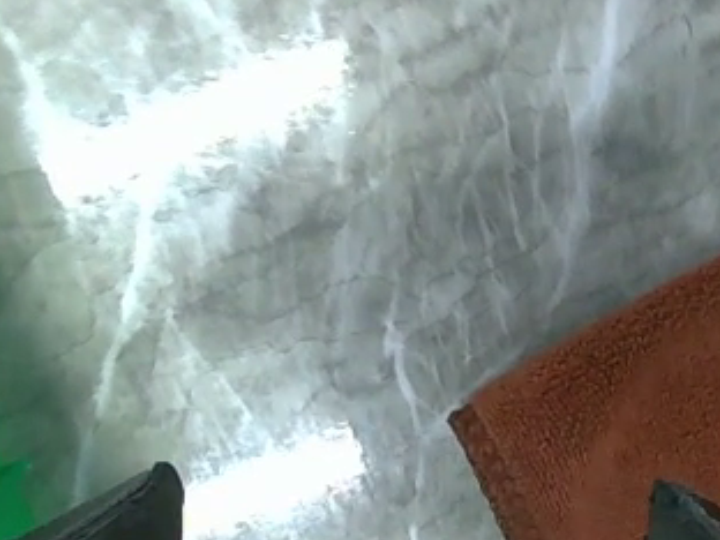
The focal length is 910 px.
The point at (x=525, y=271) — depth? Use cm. Maybe 19.0 centimeters.
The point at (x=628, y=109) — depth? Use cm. Maybe 18.2 centimeters.
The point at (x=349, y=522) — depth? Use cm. Maybe 20.5 centimeters.
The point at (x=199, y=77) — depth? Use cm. Maybe 18.7 centimeters.
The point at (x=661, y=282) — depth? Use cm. Maybe 18.9 centimeters.
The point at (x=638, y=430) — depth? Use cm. Maybe 19.1 centimeters.
